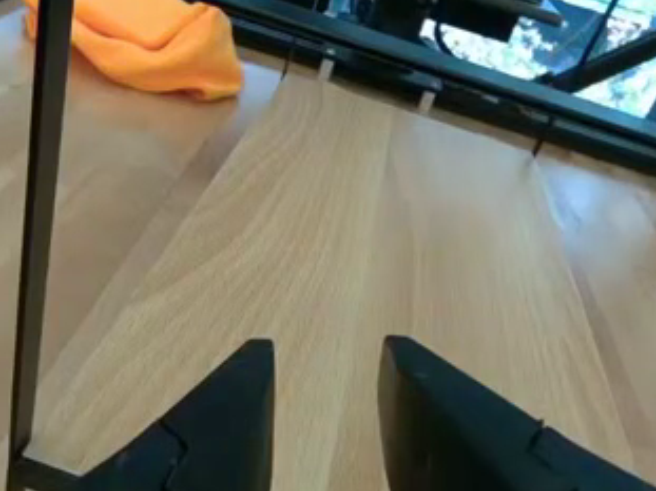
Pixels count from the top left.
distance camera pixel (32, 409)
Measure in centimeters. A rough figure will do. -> 19 cm
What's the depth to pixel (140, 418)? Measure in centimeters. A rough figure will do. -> 21 cm
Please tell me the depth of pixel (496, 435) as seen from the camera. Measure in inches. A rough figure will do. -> 3 in
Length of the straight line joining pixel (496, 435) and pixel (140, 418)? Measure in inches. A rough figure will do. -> 6 in
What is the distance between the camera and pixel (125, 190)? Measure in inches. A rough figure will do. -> 16 in
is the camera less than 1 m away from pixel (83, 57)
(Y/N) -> Y
